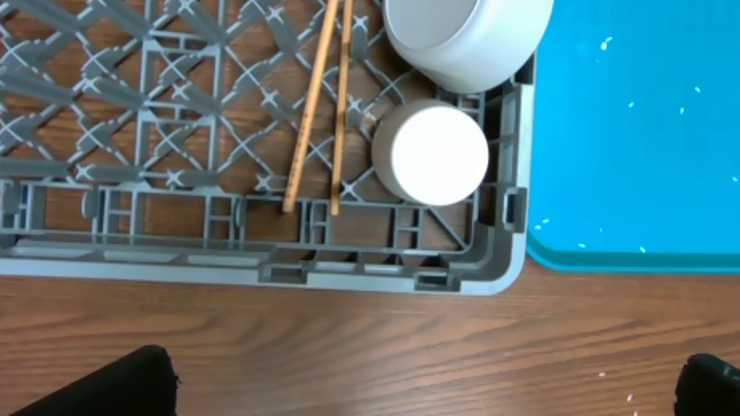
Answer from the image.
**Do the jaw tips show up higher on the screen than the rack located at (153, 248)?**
No.

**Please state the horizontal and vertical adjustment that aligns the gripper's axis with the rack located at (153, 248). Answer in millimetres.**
It's 185 millimetres to the left and 117 millimetres down in the gripper's frame.

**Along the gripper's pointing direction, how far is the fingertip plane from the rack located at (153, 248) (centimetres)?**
22.7 centimetres in the pointing direction.

